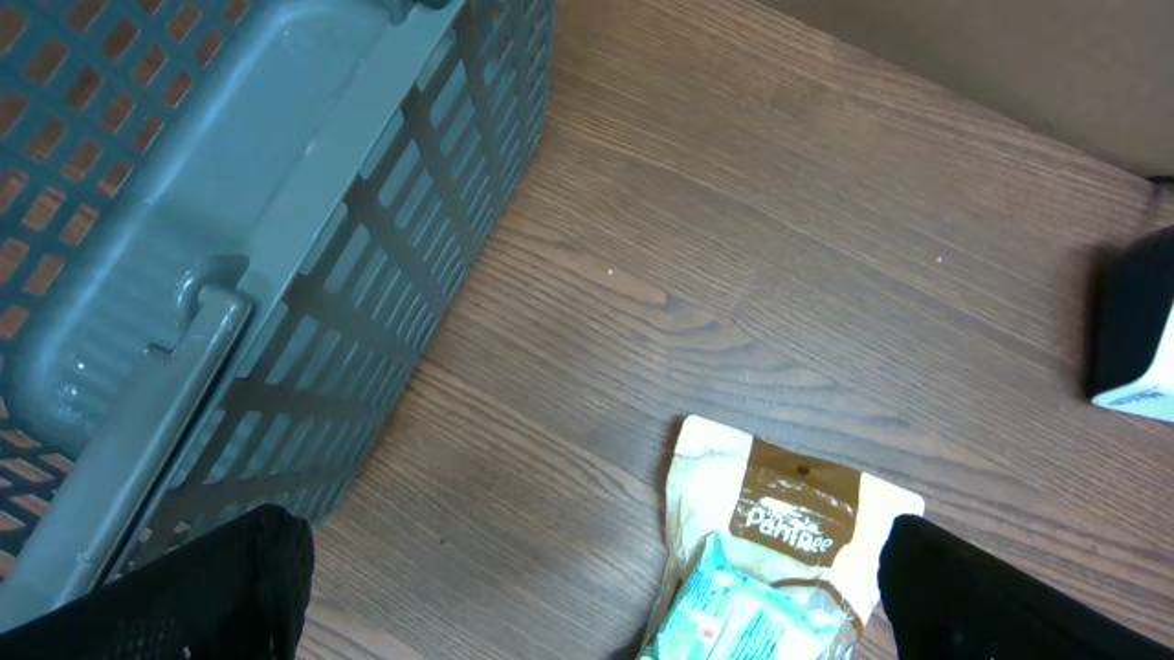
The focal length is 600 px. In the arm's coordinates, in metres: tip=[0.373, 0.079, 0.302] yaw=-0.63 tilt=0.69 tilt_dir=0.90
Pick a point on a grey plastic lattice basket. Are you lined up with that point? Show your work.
Grey plastic lattice basket: pixel (266, 153)
Going straight down, the gripper lands at: (571, 488)
Gap right in the picture: about -0.220 m
Gap up in the picture: about 0.228 m
Picture right, in the arm's axes = (cos(yaw), sin(yaw)) = (cos(-0.63), sin(-0.63)) = (0.808, -0.589)
Picture up, in the arm's axes = (-sin(yaw), cos(yaw)) = (0.589, 0.808)
Move = gap right * picture right + gap up * picture up = -0.220 * (0.808, -0.589) + 0.228 * (0.589, 0.808) = (-0.043, 0.314) m
Target = tip + move = (0.373, 0.079) + (-0.043, 0.314) = (0.330, 0.393) m
Length of the move = sqrt((-0.043)^2 + 0.314^2) = 0.317 m
Lined up (within 0.02 m)? 0.317 >= 0.02, so no
